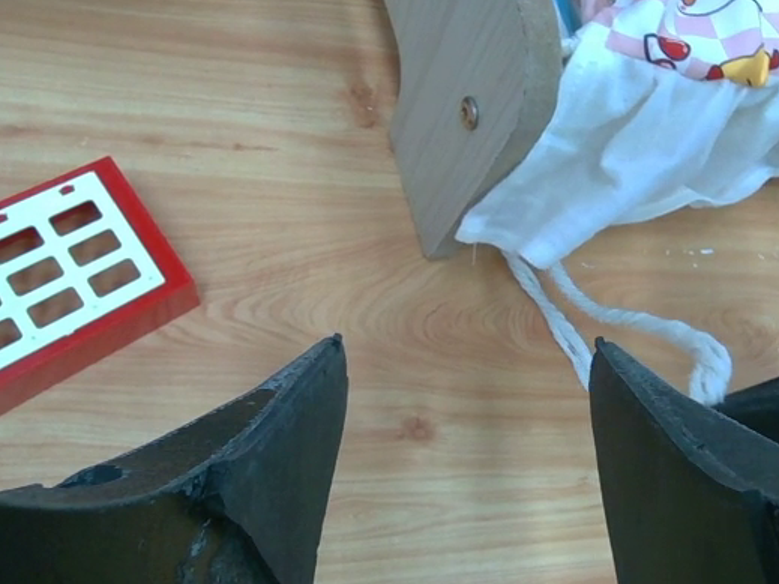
- If the left side of the image is trimmed away right up to the gripper, is the red block at x=18, y=293 removed?
- Yes.
- If this photo were printed on thin paper and viewed from the printed side, on which side would the red block at x=18, y=293 be: right or left?
- Left.
